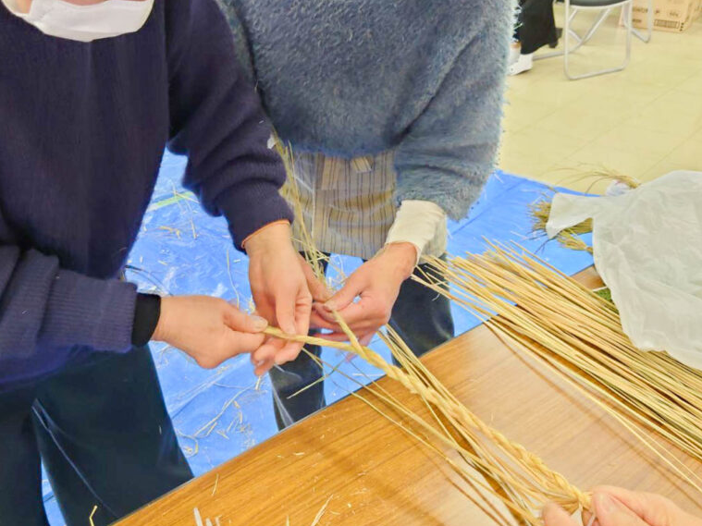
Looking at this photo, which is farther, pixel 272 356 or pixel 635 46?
pixel 635 46

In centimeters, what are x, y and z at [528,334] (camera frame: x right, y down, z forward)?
(29, 12, 112)

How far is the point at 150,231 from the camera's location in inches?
109

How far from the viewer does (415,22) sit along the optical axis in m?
1.13

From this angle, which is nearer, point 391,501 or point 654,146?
point 391,501

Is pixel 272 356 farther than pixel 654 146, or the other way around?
pixel 654 146

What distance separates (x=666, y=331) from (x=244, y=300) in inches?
62.9

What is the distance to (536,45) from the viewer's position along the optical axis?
4.82m

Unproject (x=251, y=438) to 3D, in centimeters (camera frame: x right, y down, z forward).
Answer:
(-29, 51, 195)

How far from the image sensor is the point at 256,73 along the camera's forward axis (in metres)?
1.23

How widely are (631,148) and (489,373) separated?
311 cm

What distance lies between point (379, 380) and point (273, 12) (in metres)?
0.65

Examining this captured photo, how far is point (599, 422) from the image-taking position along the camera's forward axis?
3.26 feet

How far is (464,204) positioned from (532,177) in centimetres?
222

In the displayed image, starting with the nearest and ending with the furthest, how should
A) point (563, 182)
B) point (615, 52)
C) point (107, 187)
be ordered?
1. point (107, 187)
2. point (563, 182)
3. point (615, 52)

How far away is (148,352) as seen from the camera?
3.92ft

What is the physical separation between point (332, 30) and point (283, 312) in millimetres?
495

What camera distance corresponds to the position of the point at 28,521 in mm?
1000

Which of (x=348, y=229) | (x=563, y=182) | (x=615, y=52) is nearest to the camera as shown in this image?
(x=348, y=229)

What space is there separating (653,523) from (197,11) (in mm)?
924

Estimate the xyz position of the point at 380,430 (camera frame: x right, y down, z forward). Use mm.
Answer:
(41, 236, 950)

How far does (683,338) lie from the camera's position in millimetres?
1103

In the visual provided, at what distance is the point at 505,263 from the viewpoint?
1.29m
